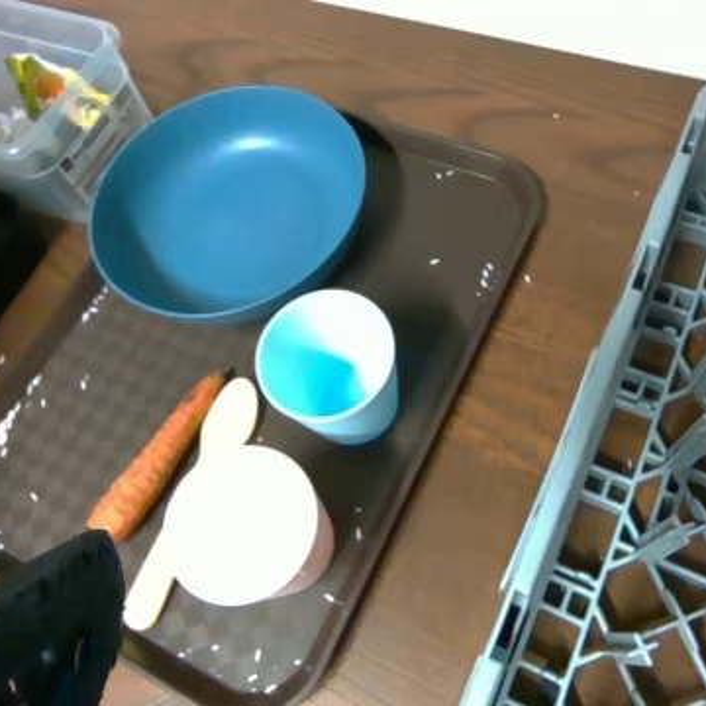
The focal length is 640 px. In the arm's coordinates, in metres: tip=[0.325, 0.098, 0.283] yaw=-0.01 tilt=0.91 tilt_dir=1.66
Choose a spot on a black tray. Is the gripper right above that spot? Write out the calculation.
Black tray: pixel (455, 199)
Spot straight below the gripper: (478, 641)
Offset right in the image ≈ -0.012 m
Offset up in the image ≈ 0.307 m
Image right, in the arm's axes = (cos(yaw), sin(yaw)) = (cos(-0.01), sin(-0.01)) = (1.000, -0.010)
Image up, in the arm's axes = (-sin(yaw), cos(yaw)) = (0.010, 1.000)
Move = offset right × image right + offset up × image up = -0.012 × (1.000, -0.010) + 0.307 × (0.010, 1.000) = (-0.009, 0.307) m
Goal = tip + move = (0.325, 0.098) + (-0.009, 0.307) = (0.316, 0.405) m
Length of the move = √((-0.009)² + 0.307²) = 0.307 m
Lined up (within 0.02 m)? 0.307 ≥ 0.02, so no
